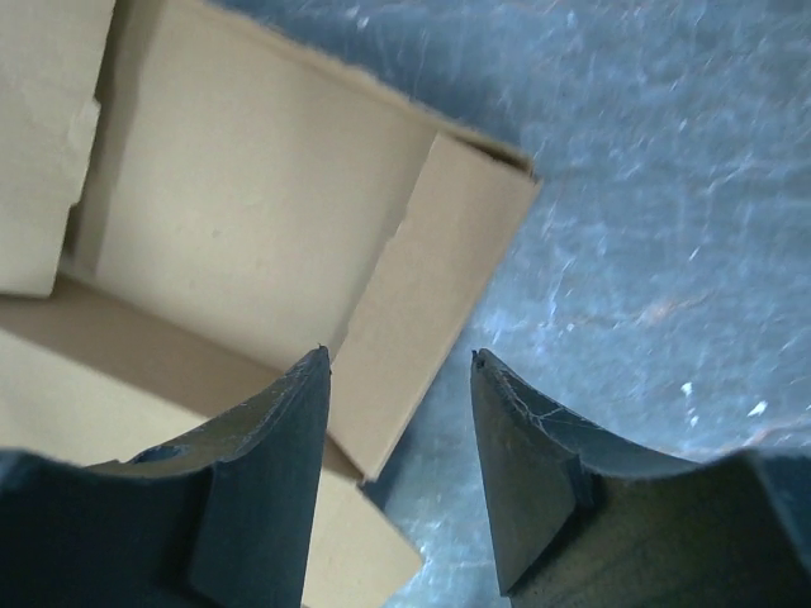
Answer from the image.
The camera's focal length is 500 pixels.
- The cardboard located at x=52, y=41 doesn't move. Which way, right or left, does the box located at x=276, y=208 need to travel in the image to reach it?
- Left
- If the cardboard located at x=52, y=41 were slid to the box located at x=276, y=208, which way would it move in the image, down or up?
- Down
